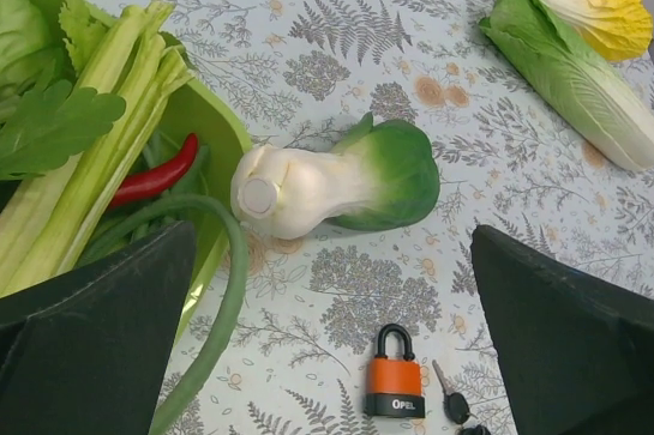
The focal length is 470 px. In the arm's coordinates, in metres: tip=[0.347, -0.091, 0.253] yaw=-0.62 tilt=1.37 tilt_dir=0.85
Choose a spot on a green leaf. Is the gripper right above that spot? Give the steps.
Green leaf: pixel (55, 124)
Where the gripper would land: (234, 302)
Gap right in the picture ≈ -0.103 m
Gap up in the picture ≈ 0.084 m
Picture right, in the arm's axes = (cos(yaw), sin(yaw)) = (cos(-0.62), sin(-0.62)) = (0.814, -0.581)
Picture up, in the arm's axes = (-sin(yaw), cos(yaw)) = (0.581, 0.814)
Move = gap right * picture right + gap up * picture up = -0.103 * (0.814, -0.581) + 0.084 * (0.581, 0.814) = (-0.035, 0.128) m
Target = tip + move = (0.347, -0.091) + (-0.035, 0.128) = (0.312, 0.037) m
Distance to move = sqrt((-0.035)^2 + 0.128^2) = 0.133 m
Lined up (within 0.02 m)? 0.133 >= 0.02, so no
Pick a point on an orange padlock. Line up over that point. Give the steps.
Orange padlock: pixel (395, 388)
Where the gripper would land: (234, 302)
Gap right in the picture ≈ 0.155 m
Gap up in the picture ≈ -0.033 m
Picture right, in the arm's axes = (cos(yaw), sin(yaw)) = (cos(-0.62), sin(-0.62)) = (0.814, -0.581)
Picture up, in the arm's axes = (-sin(yaw), cos(yaw)) = (0.581, 0.814)
Move = gap right * picture right + gap up * picture up = 0.155 * (0.814, -0.581) + (-0.033) * (0.581, 0.814) = (0.107, -0.117) m
Target = tip + move = (0.347, -0.091) + (0.107, -0.117) = (0.454, -0.208) m
Distance to move = sqrt(0.107^2 + (-0.117)^2) = 0.159 m
Lined up before moving (within 0.02 m)? 0.159 >= 0.02, so no
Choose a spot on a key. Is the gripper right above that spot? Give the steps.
Key: pixel (456, 405)
Where the gripper would land: (234, 302)
Gap right in the picture ≈ 0.227 m
Gap up in the picture ≈ -0.044 m
Picture right, in the arm's axes = (cos(yaw), sin(yaw)) = (cos(-0.62), sin(-0.62)) = (0.814, -0.581)
Picture up, in the arm's axes = (-sin(yaw), cos(yaw)) = (0.581, 0.814)
Move = gap right * picture right + gap up * picture up = 0.227 * (0.814, -0.581) + (-0.044) * (0.581, 0.814) = (0.159, -0.168) m
Target = tip + move = (0.347, -0.091) + (0.159, -0.168) = (0.506, -0.259) m
Distance to move = sqrt(0.159^2 + (-0.168)^2) = 0.231 m
Lined up (within 0.02 m)? 0.231 >= 0.02, so no
